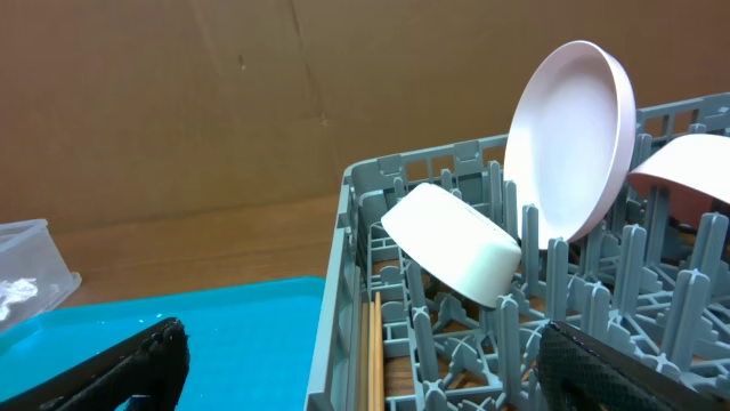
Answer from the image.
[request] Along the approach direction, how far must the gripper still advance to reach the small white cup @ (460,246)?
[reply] 15.1 cm along the approach axis.
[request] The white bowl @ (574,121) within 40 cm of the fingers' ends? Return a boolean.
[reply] True
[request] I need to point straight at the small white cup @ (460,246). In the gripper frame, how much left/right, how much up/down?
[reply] Move 6.7 cm to the right and 6.2 cm down.
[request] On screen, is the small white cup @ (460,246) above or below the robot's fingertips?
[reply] The small white cup @ (460,246) appears above the robot's fingertips in the camera image.
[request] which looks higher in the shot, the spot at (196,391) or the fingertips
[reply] In the shot, the fingertips appear higher than the spot at (196,391).
